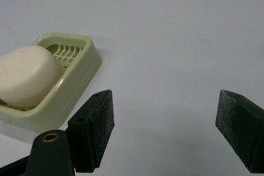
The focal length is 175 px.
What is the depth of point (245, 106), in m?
0.080
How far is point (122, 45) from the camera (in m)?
0.247
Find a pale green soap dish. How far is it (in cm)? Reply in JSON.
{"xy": [77, 72], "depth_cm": 19.1}
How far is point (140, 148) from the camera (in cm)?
16.1
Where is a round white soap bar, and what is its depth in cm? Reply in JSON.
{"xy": [21, 75], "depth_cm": 16.0}
